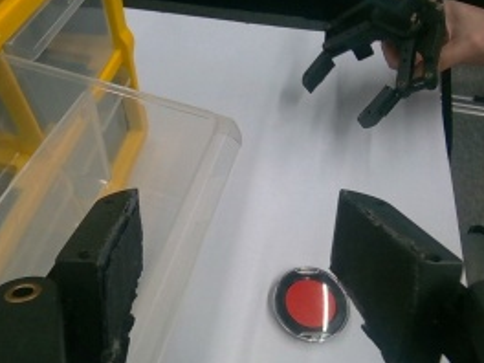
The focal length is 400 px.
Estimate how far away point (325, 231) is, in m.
0.370
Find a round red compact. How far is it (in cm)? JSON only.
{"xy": [310, 299], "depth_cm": 32.6}
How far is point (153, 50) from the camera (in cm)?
51.9
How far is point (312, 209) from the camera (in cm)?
38.4
